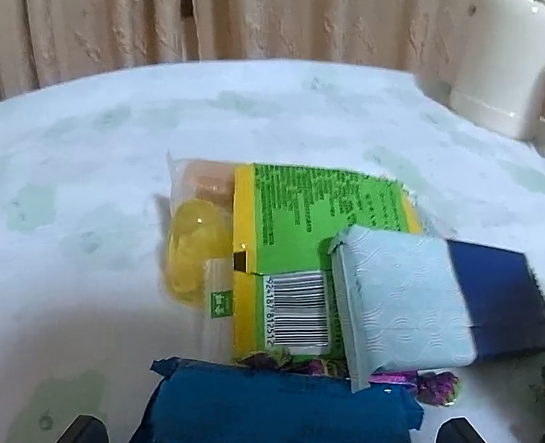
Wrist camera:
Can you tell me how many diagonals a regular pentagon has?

A regular pentagon has five diagonals.

How far away from the viewer does the blue packet seen at (275, 440) sit? Use a full sentence.

The camera is separated from the blue packet seen at (275, 440) by 100 mm.

Estimate the distance between the camera and the spot seen at (433, 301). Use a full sentence.

The distance from the camera to the spot seen at (433, 301) comes out to 125 mm.

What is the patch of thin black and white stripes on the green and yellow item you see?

It is a barcode.

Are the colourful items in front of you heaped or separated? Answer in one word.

Heaped

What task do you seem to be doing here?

I seem to be picking up packets from a pile on a table.

